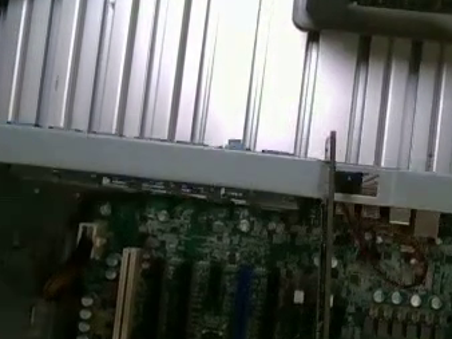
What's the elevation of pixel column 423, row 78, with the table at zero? 0.0cm.
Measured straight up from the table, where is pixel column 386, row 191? 16.5cm.
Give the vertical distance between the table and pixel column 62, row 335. 2.3cm.
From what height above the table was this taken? 39.5cm.
